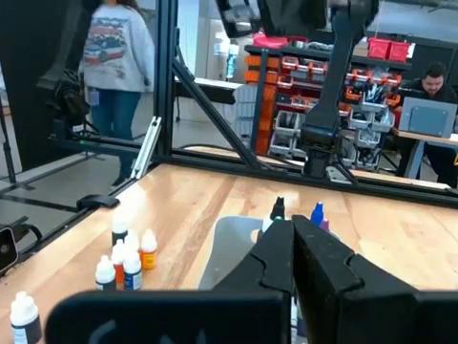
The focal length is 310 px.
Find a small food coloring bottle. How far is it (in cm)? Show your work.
Pixel: (148, 240)
Edge pixels: (148, 229), (148, 268)
Span in the image = 268 - 229 = 39 px
Real span ≈ 4.7 cm
Distance from the camera = focal length · real span / span in the image = 310 · 4.7 / 39 = 37.4 cm
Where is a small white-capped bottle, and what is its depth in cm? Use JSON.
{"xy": [25, 319], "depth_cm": 24.9}
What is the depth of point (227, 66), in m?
3.998
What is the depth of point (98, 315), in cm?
3.5
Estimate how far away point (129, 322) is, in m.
0.035
